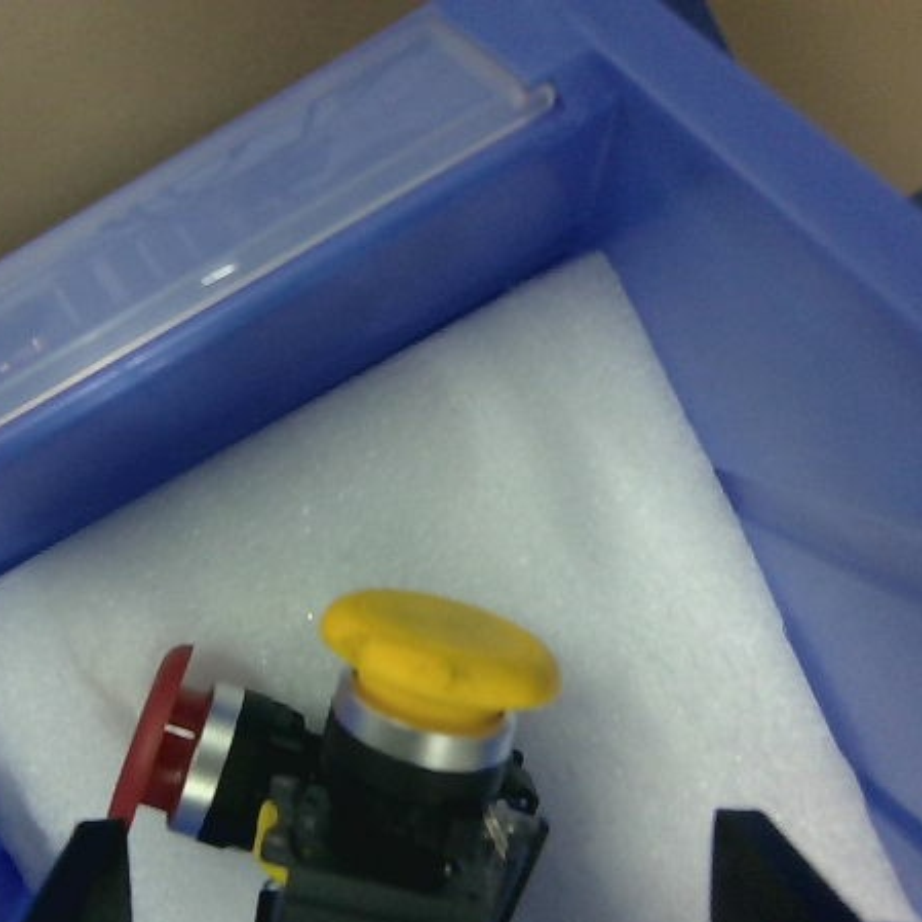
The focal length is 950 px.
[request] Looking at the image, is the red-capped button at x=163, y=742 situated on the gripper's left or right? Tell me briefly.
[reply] Left, I think.
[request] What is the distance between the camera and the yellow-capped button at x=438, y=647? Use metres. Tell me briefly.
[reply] Close to 0.140 m.
